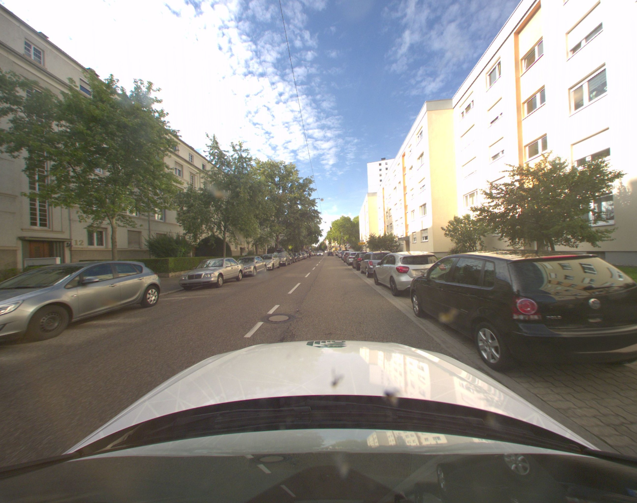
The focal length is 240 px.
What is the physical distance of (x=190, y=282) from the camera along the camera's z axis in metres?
10.7

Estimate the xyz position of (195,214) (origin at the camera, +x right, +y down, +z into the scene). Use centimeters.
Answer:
(-1131, -307, 2104)

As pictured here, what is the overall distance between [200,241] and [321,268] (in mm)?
15395

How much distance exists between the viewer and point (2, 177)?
1356cm

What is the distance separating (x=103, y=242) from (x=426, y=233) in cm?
3038

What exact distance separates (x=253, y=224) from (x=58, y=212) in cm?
1344

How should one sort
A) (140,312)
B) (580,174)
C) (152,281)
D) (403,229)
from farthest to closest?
(403,229)
(580,174)
(152,281)
(140,312)

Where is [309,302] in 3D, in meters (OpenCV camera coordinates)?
(-0.41, 1.55, 7.11)

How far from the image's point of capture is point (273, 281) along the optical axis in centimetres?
1235

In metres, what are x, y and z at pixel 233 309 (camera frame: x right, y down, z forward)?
(-2.40, 1.56, 6.35)

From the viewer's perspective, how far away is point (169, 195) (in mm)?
13919

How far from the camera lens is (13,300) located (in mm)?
4305

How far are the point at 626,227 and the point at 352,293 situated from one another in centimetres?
1158

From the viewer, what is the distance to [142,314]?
6.02m

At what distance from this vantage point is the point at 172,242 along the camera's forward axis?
2089 cm

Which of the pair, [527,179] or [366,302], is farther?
[527,179]

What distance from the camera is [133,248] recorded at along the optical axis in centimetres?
2232

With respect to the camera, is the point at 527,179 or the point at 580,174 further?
the point at 527,179

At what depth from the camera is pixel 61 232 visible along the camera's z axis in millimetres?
16502

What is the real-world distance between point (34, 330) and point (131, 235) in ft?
72.8

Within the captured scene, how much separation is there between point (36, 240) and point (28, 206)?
7.07 feet

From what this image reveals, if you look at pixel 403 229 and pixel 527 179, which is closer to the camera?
pixel 527 179

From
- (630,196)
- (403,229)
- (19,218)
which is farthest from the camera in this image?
(403,229)
